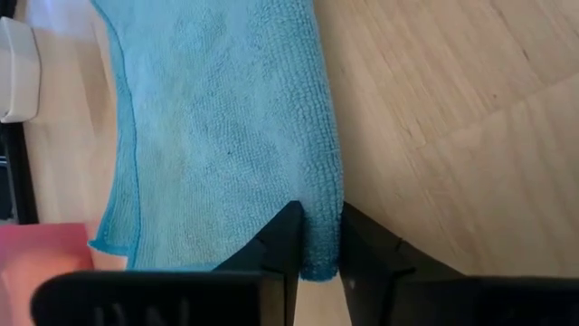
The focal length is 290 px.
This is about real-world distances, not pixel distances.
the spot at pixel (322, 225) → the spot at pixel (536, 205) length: 5.9 centimeters
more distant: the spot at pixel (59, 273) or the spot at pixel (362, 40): The spot at pixel (59, 273)
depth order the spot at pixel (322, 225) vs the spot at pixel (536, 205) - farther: The spot at pixel (322, 225)
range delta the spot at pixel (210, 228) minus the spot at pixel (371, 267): 7.6 centimeters
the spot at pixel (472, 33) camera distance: 8.2 centimeters
